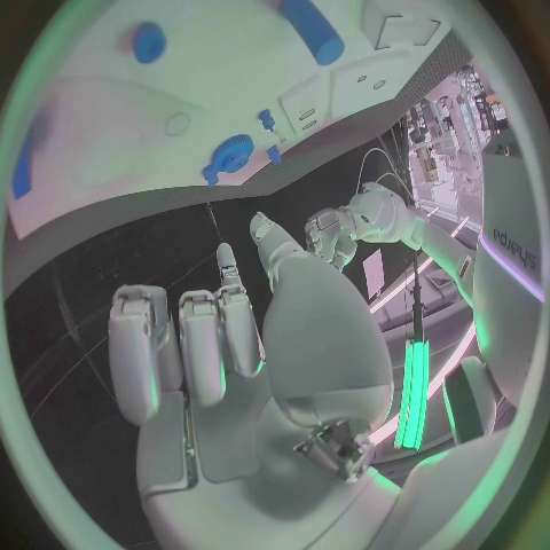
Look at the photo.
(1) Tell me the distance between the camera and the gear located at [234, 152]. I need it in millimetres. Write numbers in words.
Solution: one hundred sixty-nine millimetres
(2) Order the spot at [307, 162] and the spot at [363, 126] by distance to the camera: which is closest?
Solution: the spot at [363, 126]
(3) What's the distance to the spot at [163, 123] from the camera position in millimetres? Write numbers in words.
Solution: eighty-one millimetres
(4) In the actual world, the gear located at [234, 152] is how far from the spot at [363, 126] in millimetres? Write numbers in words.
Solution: three hundred eighty millimetres
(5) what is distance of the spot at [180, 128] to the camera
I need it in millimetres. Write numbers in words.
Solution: ninety-nine millimetres
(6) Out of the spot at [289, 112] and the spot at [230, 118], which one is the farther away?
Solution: the spot at [289, 112]
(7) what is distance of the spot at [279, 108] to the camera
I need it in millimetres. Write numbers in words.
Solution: one hundred forty-five millimetres
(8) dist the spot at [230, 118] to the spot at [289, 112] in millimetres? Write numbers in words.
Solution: seventy-six millimetres
